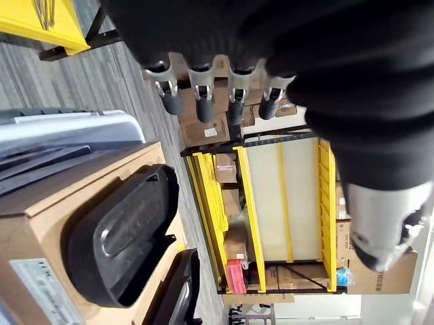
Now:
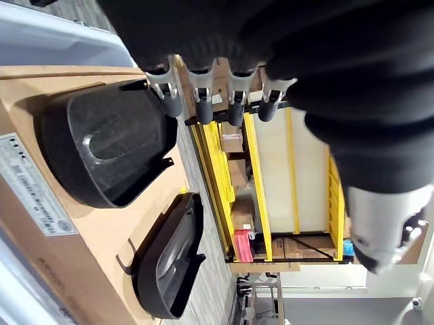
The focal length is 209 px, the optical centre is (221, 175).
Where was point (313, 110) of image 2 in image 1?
on the gripper
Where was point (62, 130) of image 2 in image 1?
[87, 253]
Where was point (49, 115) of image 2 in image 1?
[75, 237]
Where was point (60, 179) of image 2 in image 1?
[80, 290]
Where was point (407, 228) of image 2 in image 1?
on the gripper
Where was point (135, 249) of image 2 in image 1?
out of view
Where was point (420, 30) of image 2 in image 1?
on the gripper
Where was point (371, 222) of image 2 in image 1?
on the gripper
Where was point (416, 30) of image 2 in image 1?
on the gripper
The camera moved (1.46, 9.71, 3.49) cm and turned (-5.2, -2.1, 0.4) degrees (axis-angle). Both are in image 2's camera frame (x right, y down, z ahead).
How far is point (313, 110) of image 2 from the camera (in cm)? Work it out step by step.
Match in image 1: it moves with the camera, so can't triangulate
Estimated depth ≈ 7.2 cm
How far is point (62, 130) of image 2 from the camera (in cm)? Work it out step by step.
Match in image 1: (87, 253)
Lens distortion: small
Without the rotation = (87, 253) rotated by (5.2, 2.1, -0.4) degrees = (102, 231)
Disparity in y = 231 - 130 = 101 px
Pixels from centre = 231 - 175 = 56 px
Depth = (focal length * move down - pixels from centre * move ahead) / disparity = (209 * 9.71 - 56 * 3.49) / 101 = (2029.39 - 195.44) / 101 = 1833.95 / 101 = 18.2 cm
